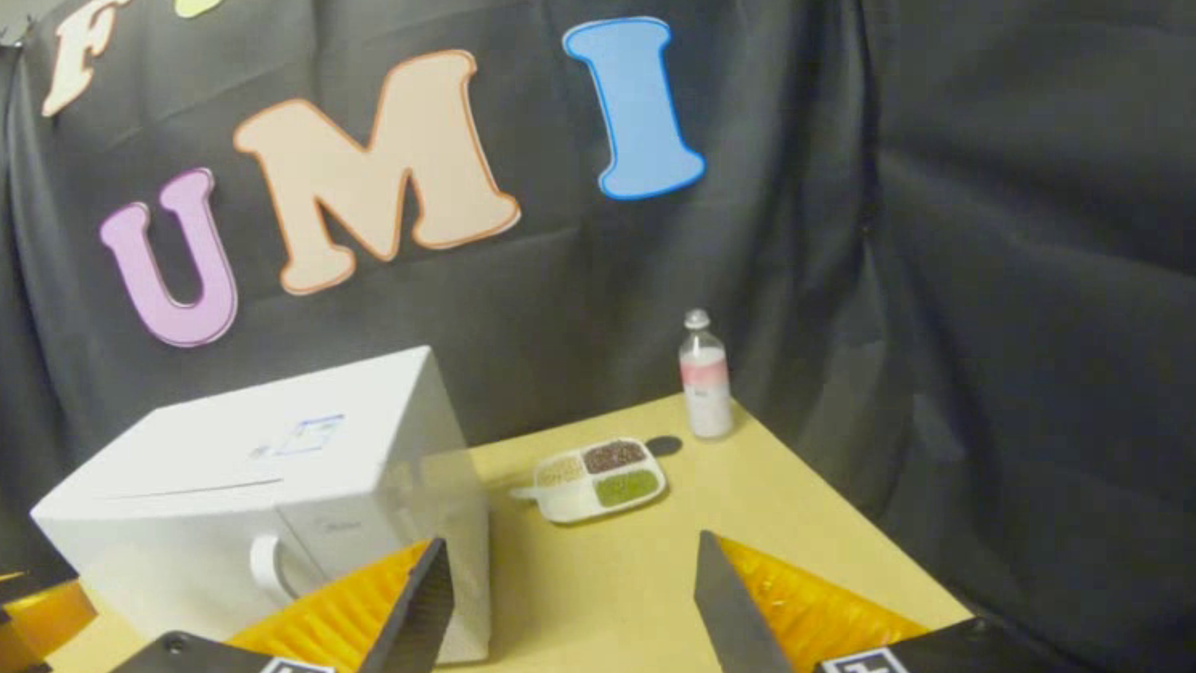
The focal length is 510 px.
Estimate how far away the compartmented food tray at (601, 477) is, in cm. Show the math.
Actual size ~ 16.5 cm
Opposite edges: (532, 500), (659, 463)
Size in the image = sqrt((659 - 532)**2 + (500 - 463)**2) = 132 px
Depth = focal length * actual size / size in the image = 510 * 16.5 / 132 = 63.8 cm
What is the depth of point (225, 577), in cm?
29.0
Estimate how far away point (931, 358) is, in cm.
69.5
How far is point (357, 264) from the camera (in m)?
0.68
